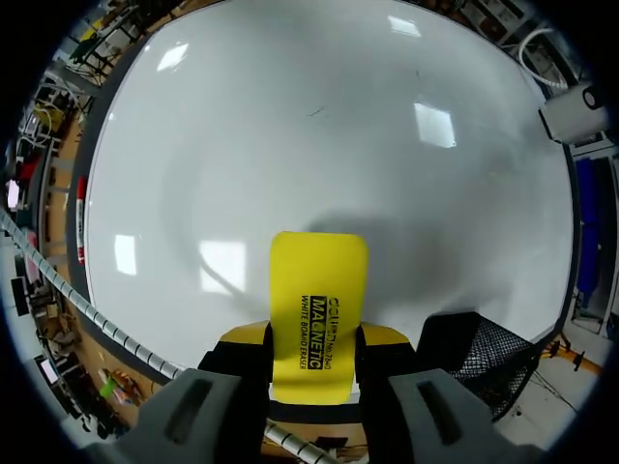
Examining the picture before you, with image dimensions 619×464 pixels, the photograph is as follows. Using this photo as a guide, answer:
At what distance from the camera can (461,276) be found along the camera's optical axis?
15.1 centimetres

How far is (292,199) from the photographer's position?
15.2 cm

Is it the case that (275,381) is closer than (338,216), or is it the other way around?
(275,381)

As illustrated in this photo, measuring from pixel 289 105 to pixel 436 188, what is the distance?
0.145m

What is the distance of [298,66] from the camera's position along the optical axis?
5.79 inches

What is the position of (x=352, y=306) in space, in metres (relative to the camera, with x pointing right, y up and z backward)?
(0.019, -0.036, -0.098)

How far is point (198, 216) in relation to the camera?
15.3cm

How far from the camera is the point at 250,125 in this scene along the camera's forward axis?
15.0 centimetres

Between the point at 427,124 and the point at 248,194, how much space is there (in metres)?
0.172

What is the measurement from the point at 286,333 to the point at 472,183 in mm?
202

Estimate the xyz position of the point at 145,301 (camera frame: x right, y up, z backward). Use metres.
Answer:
(-0.184, -0.070, -0.157)

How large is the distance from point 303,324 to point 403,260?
0.098 meters

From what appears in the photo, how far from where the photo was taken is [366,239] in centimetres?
15.2

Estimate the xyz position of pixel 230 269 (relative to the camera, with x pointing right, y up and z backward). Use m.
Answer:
(-0.068, -0.026, -0.154)

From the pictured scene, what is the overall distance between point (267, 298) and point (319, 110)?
0.528 ft

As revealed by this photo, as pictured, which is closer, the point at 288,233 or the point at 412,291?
the point at 288,233

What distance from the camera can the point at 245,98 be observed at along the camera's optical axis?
149 millimetres

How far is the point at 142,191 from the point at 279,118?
15.9cm

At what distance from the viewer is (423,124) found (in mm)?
148

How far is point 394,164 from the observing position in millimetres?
150
